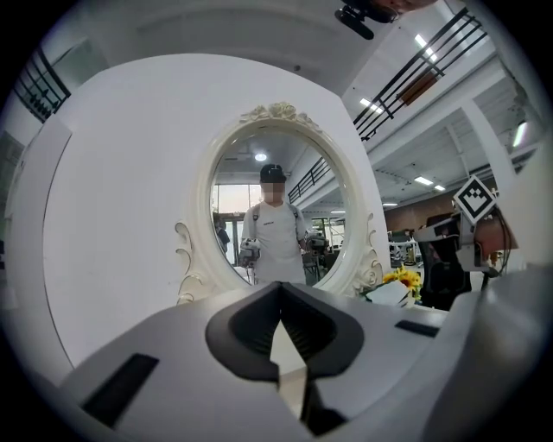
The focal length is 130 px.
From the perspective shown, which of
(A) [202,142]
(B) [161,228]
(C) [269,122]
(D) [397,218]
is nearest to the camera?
(B) [161,228]

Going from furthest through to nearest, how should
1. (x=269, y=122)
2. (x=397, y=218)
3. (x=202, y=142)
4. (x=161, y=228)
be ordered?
(x=397, y=218)
(x=269, y=122)
(x=202, y=142)
(x=161, y=228)

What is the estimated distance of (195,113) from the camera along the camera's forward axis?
340 mm

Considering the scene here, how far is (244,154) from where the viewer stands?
0.386 metres

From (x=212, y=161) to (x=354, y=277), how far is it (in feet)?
1.831

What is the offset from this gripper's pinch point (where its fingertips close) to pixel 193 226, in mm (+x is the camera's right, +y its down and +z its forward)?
(-210, -38, 170)

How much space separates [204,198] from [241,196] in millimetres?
103

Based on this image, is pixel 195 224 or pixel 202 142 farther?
pixel 202 142

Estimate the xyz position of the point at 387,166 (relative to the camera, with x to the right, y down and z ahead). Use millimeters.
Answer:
(2703, -1344, 2544)

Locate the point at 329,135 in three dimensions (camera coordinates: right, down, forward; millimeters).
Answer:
(200, -331, 440)

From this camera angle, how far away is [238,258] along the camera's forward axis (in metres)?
0.320

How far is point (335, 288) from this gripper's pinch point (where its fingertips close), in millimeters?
311

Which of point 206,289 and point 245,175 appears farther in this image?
point 245,175

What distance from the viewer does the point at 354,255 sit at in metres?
0.370

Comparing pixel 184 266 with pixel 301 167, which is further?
pixel 301 167

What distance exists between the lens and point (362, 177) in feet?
1.659

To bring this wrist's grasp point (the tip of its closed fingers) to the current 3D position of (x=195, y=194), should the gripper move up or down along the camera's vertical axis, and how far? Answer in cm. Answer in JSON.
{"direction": "up", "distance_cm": 11.8}

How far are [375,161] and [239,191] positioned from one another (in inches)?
114.22

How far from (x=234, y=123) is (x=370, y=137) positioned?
3.285m

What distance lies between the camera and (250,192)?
1.228 feet

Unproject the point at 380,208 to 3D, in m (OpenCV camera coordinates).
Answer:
(0.480, -0.055, 0.522)

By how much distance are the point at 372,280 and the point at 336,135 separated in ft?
1.990

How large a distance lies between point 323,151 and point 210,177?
1.348 ft

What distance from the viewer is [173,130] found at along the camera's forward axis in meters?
0.310

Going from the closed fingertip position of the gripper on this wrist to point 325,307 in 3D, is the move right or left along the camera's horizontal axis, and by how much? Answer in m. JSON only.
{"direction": "right", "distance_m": 0.019}

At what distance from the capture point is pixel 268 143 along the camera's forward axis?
1.368 feet

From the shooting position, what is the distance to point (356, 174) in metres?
0.439
